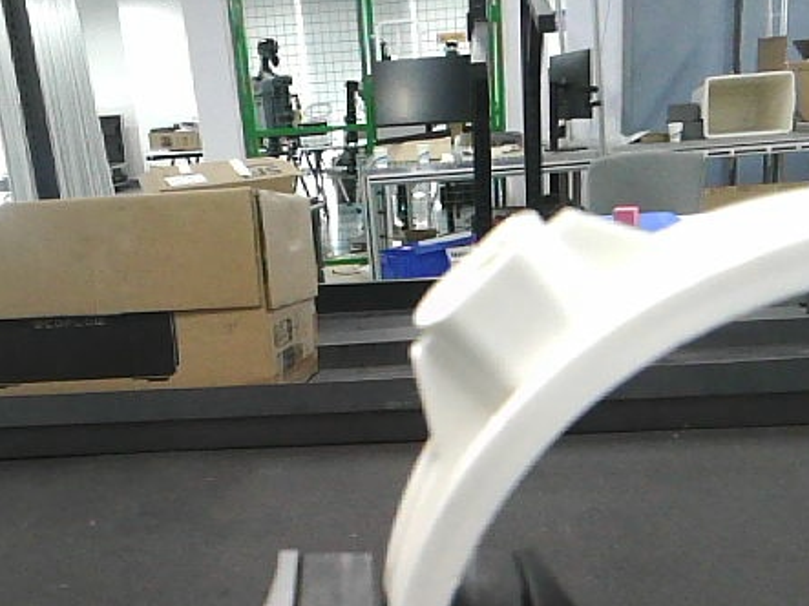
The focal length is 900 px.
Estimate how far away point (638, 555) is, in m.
0.74
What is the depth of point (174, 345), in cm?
101.7
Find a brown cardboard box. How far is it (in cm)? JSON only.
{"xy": [181, 291], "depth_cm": 99.7}
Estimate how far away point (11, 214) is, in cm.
99.1
